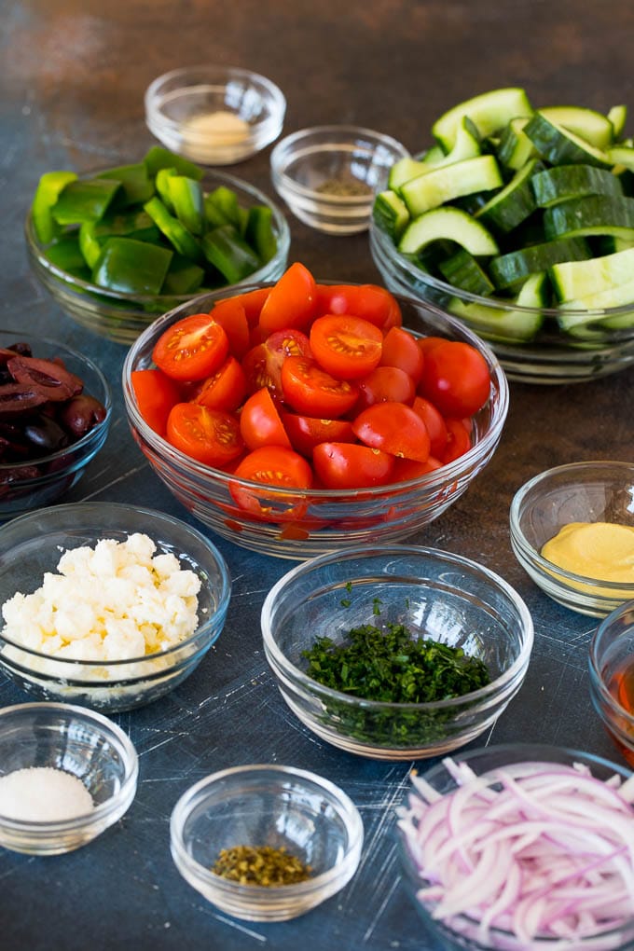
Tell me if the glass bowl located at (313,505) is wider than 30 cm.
Nope

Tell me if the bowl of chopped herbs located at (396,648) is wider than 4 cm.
Yep

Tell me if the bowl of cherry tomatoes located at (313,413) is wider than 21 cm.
Nope

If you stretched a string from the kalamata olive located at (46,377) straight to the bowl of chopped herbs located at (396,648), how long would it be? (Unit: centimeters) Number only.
19.7

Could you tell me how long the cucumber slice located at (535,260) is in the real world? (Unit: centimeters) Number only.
4.8

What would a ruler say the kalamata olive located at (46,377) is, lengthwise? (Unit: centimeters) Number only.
3.4

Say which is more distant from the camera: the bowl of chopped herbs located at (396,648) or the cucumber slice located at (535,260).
cucumber slice

